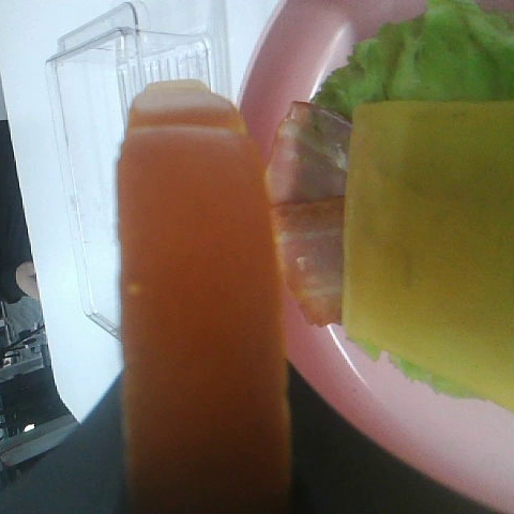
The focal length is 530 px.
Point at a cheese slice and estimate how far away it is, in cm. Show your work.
Pixel: (440, 232)
Opposite edges: (439, 103), (439, 375)
Apparent span = 375 - 103 = 272 px
Real span ≈ 7.8 cm
Distance from the camera = focal length × real span / apparent span = 530 × 7.8 / 272 = 15.2 cm
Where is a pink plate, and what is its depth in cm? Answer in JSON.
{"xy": [470, 444], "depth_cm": 19.5}
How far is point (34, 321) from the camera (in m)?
3.885
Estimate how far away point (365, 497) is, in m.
0.062
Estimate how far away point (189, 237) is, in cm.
6.9
